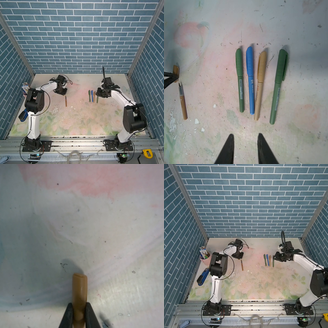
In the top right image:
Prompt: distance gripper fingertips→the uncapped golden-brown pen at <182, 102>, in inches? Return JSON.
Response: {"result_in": 12.3}

